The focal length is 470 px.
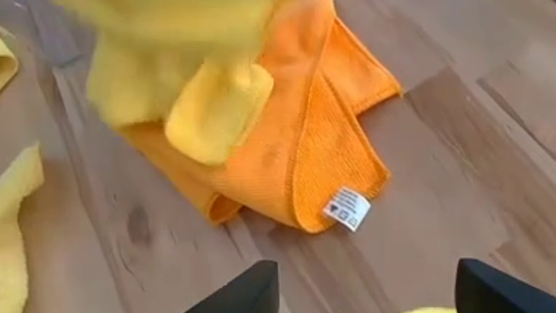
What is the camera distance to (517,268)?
238mm

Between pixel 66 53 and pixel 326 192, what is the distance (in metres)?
0.302

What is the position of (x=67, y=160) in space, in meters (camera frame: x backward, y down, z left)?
(-0.394, 0.005, 0.165)

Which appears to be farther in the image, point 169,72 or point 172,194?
point 172,194

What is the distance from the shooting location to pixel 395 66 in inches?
13.01

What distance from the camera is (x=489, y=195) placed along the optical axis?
0.864 ft

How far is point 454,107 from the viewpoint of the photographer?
299mm

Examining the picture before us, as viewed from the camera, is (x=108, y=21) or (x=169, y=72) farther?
(x=169, y=72)

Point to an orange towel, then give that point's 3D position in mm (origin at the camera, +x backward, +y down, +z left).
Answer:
(291, 125), at (-297, -18, -10)

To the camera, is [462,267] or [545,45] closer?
[462,267]

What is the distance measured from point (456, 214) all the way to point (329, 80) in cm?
11.6

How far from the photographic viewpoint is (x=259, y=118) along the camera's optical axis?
308mm

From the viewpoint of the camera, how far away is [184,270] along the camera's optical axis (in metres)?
0.309

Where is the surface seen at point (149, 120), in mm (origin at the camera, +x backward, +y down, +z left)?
(-320, -23, 82)

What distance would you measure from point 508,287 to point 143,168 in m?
0.315

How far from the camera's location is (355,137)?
0.979 ft

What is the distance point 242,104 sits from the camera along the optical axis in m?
0.303

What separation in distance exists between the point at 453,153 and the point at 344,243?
8.8 centimetres
